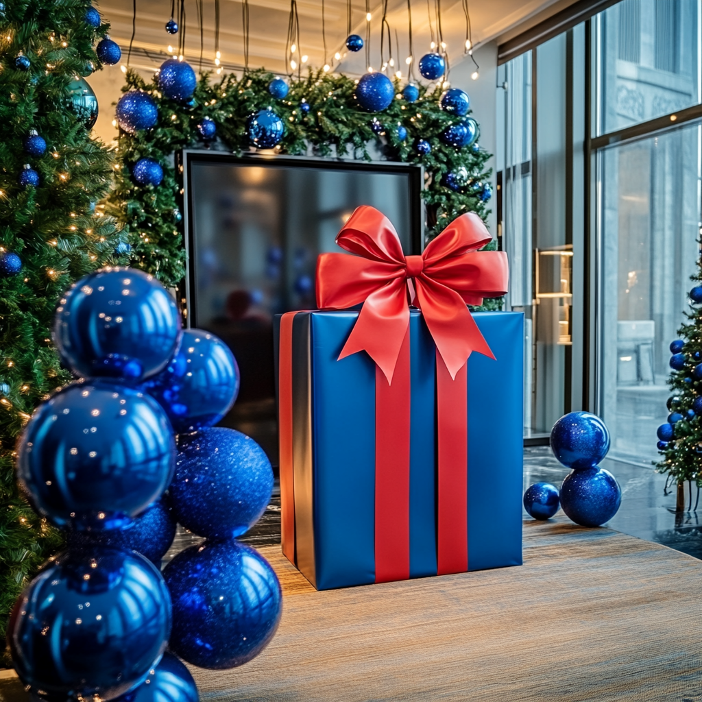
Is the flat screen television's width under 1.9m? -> Yes.
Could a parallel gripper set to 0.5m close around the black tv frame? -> No.
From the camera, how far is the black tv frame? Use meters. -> The black tv frame sits about 4.30m away.
